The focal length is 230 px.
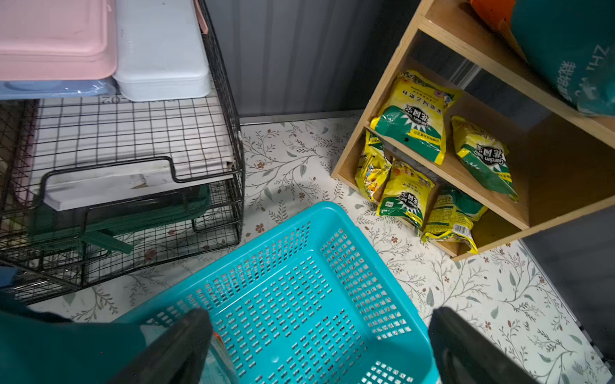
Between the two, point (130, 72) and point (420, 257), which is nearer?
point (130, 72)

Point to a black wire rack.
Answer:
(128,130)

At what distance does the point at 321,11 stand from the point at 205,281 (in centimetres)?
46.4

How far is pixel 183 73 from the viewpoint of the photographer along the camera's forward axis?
9.80 inches

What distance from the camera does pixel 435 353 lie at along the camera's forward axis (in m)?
0.090

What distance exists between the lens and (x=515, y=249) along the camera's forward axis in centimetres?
54.4

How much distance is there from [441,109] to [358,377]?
1.412 ft

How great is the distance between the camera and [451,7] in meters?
0.284

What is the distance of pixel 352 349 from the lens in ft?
1.230

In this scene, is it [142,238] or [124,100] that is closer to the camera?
[124,100]

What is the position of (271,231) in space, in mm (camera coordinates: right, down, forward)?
(-49, 51, 331)

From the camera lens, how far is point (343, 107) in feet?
2.146

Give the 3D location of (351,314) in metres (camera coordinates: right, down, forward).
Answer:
(0.075, 0.195, 0.398)

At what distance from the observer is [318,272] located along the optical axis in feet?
1.394

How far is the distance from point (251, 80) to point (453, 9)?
1.231 ft

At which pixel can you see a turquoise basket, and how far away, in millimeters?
[322, 206], 366 millimeters

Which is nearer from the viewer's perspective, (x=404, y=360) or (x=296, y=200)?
(x=404, y=360)

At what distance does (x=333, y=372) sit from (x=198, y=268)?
25.8cm

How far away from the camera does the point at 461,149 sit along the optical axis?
0.332 metres
